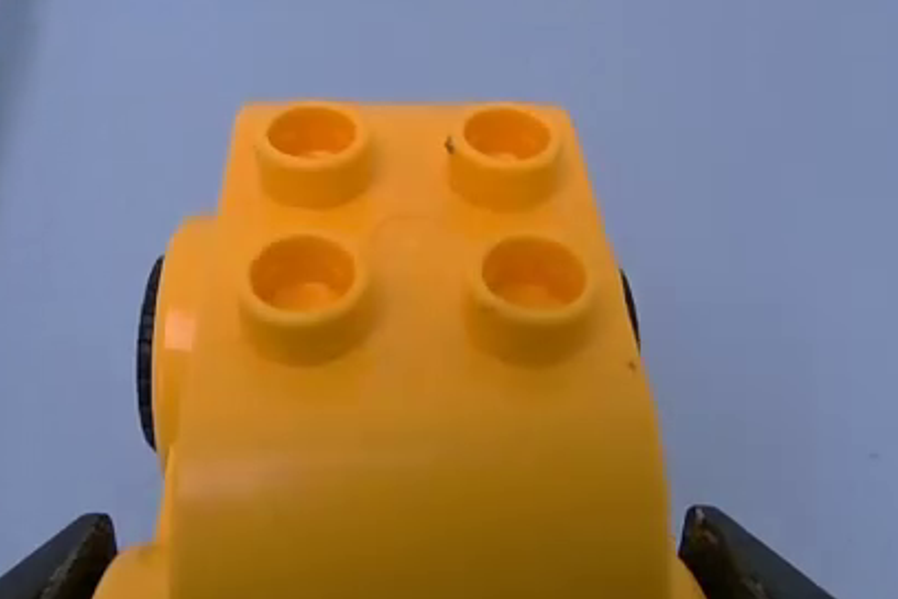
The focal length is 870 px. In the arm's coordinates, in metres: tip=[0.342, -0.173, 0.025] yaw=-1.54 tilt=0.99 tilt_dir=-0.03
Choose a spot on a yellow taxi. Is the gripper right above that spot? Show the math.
Yellow taxi: at (417, 476)
Where the gripper would land: (403, 560)
Offset right in the image ≈ -0.003 m
Offset up in the image ≈ -0.003 m
Image right, in the arm's axes = (cos(yaw), sin(yaw)) = (cos(-1.54), sin(-1.54)) = (0.031, -1.000)
Image up, in the arm's axes = (-sin(yaw), cos(yaw)) = (1.000, 0.031)
Move = offset right · image right + offset up · image up = -0.003 · (0.031, -1.000) + (-0.003) · (1.000, 0.031) = (-0.003, 0.003) m
Goal = tip + move = (0.342, -0.173) + (-0.003, 0.003) = (0.339, -0.170) m
Length of the move = √((-0.003)² + 0.003²) = 0.004 m
Lined up (within 0.02 m)? 0.004 < 0.02, so yes
